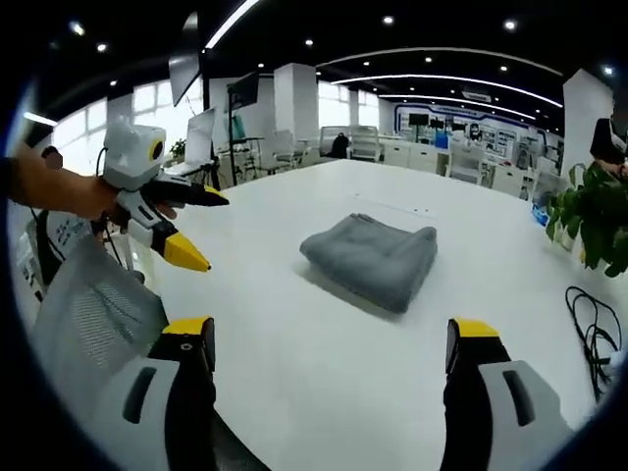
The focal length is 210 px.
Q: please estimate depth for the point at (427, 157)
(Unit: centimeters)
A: 242.0 centimeters
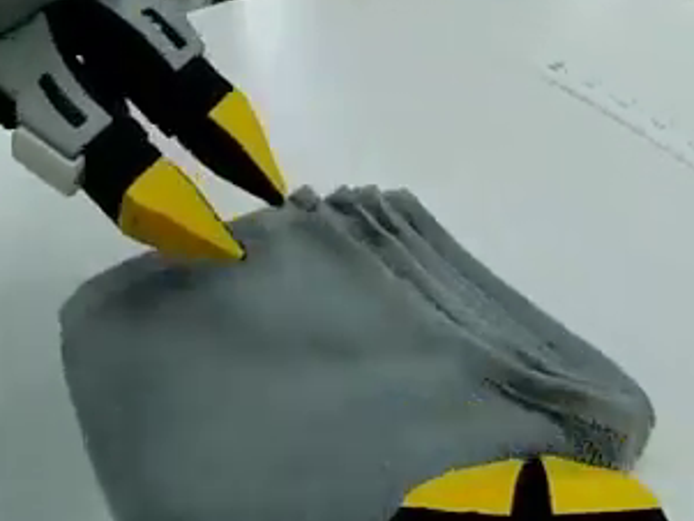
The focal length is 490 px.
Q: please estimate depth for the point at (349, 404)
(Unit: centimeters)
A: 16.1 centimeters
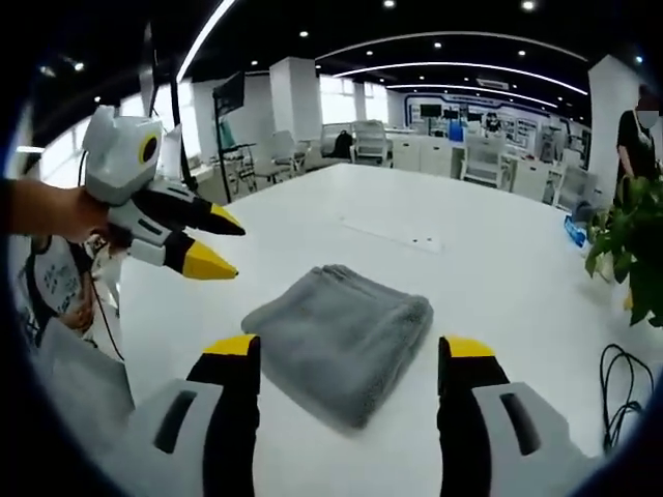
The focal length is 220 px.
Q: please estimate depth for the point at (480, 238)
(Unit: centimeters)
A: 43.7 centimeters
